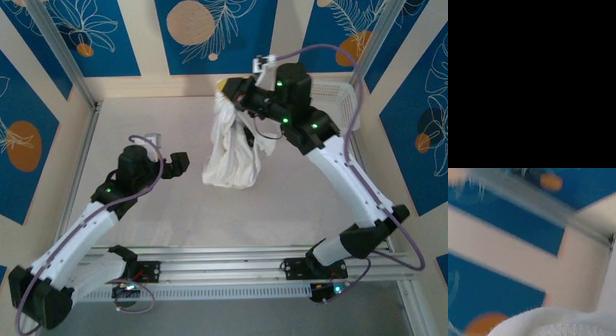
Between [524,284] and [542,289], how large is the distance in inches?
2.28

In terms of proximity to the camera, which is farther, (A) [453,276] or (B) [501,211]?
(B) [501,211]

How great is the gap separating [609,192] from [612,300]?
275 mm

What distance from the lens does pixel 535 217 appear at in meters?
0.840

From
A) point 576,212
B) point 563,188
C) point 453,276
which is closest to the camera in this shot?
point 453,276

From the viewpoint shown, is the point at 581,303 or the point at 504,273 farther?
the point at 581,303

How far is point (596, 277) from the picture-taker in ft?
2.951

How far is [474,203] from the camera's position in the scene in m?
0.757

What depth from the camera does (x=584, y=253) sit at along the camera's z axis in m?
0.897

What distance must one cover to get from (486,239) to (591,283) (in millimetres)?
356

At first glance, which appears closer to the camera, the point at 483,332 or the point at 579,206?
the point at 483,332

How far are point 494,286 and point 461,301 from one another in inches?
3.87

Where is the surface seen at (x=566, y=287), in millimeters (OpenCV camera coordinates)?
(101, 106, 844)

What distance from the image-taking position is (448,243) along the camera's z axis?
0.704 m

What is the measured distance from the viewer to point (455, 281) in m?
0.694

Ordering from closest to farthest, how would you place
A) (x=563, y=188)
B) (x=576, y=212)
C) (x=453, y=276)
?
(x=453, y=276) → (x=563, y=188) → (x=576, y=212)

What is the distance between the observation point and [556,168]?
27.91 inches

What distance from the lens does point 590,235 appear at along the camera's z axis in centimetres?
90.6

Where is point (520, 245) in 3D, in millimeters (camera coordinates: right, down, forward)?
(-35, -18, 800)

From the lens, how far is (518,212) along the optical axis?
815 mm

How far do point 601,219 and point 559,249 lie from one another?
14.6 centimetres

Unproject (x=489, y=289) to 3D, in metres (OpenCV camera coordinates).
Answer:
(-0.113, 0.099, 0.732)

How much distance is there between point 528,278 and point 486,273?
0.125m
